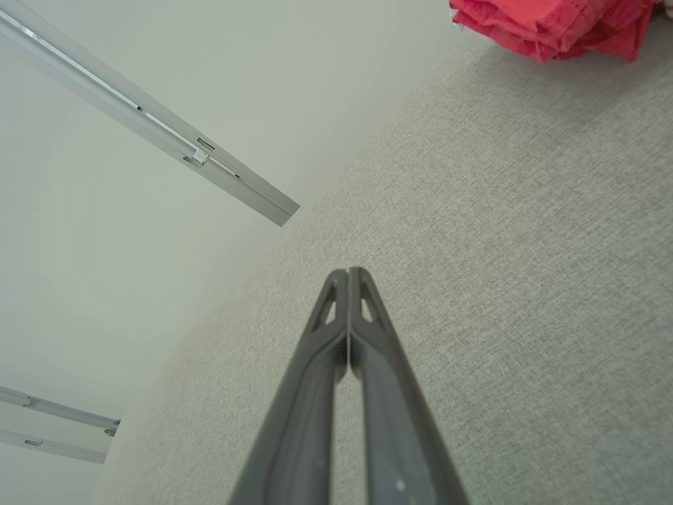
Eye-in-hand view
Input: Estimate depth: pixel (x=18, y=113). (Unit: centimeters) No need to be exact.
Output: 60 cm
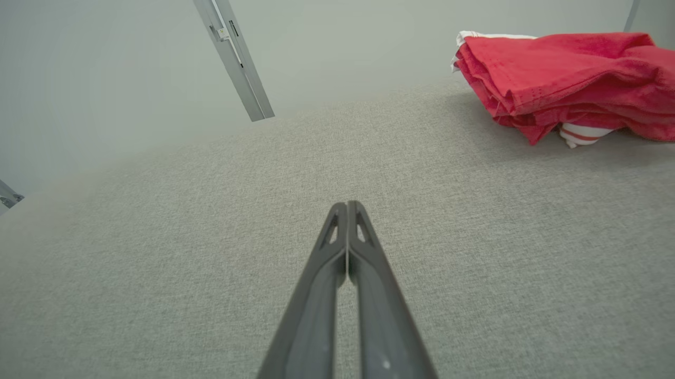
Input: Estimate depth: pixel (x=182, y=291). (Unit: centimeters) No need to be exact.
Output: 20 cm
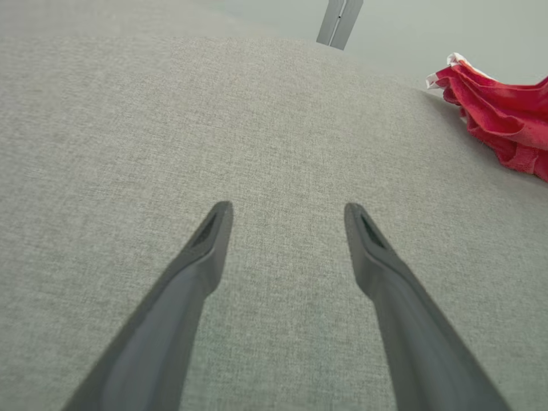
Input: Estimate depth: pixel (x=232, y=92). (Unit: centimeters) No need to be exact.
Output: 23 cm
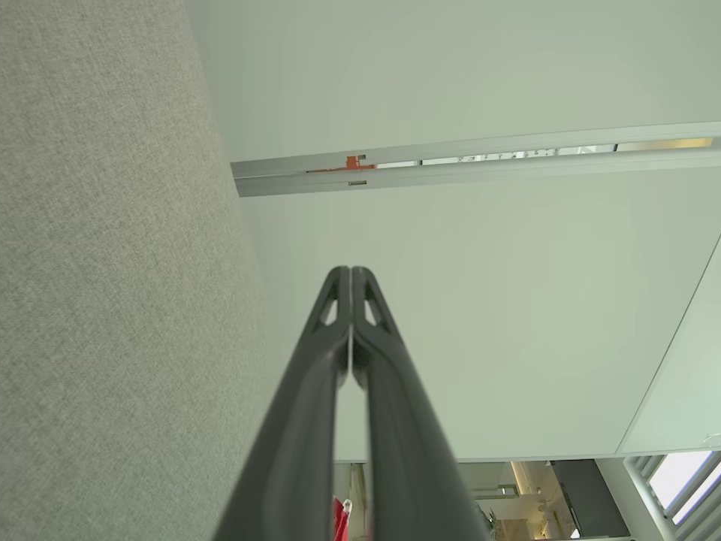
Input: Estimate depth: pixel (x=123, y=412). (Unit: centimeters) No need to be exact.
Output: 20 cm
